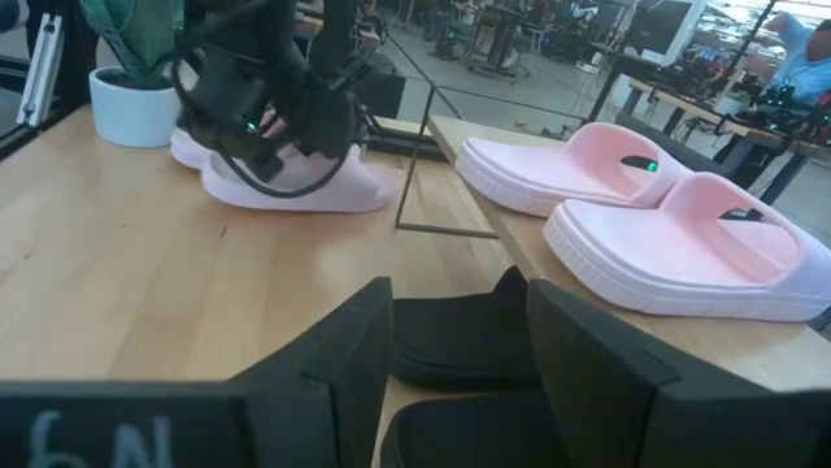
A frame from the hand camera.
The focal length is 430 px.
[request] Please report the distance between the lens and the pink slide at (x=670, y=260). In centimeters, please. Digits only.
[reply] 26.2
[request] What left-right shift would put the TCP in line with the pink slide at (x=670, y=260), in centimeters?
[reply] right: 14.7
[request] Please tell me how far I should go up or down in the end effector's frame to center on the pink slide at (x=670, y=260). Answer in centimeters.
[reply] down: 5.2
